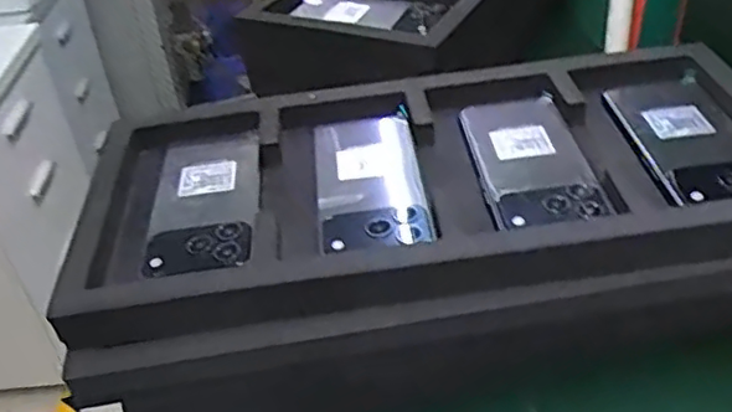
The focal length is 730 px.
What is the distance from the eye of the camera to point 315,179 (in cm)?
54.9

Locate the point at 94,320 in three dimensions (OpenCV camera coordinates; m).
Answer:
(-0.161, 0.068, 0.434)

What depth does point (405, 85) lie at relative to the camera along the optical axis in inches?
24.72

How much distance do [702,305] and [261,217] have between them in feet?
0.928

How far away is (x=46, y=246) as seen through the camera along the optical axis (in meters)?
1.474

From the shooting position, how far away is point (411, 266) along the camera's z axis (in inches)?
16.93

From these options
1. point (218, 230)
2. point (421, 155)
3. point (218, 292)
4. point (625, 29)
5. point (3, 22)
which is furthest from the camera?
point (3, 22)

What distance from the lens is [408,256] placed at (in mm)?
436

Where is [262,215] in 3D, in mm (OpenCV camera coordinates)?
(-69, 6, 489)

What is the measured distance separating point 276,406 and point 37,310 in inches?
47.37

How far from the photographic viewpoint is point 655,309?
444 mm

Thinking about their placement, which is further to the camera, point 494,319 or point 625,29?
point 625,29

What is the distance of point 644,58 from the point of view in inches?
23.63

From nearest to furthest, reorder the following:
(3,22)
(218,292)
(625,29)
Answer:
(218,292) → (625,29) → (3,22)

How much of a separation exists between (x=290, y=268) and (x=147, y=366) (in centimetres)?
10.4

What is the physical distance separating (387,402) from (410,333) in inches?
2.46

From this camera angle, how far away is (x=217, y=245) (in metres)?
0.482

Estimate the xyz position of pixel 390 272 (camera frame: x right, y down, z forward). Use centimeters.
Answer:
(1.4, 3.9, 43.0)

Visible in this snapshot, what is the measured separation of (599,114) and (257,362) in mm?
317

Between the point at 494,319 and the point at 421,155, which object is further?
the point at 421,155

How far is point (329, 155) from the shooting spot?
0.571 metres

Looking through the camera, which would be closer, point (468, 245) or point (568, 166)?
point (468, 245)

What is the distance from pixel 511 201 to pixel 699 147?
148 millimetres
